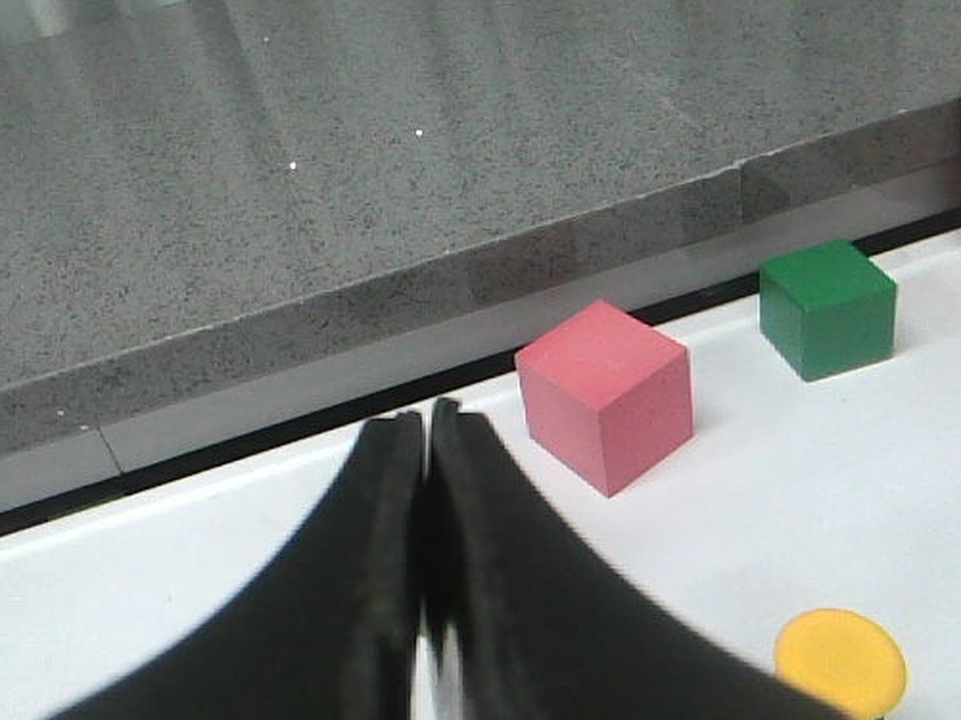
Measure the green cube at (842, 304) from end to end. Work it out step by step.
Actual span ≈ 6.9 cm
Opposite edges: (763, 327), (895, 289)
Span in the image = √((895 − 763)² + (327 − 289)²) = 137 px
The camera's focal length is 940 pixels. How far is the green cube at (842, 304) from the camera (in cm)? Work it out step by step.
Depth = focal length × actual span / span in the image = 940 × 6.9 / 137 = 47.3 cm
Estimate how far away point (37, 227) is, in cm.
60.1
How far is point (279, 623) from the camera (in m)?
0.07
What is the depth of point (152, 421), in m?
0.50
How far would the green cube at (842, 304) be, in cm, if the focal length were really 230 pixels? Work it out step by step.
Depth = focal length × actual span / span in the image = 230 × 6.9 / 137 = 11.6 cm
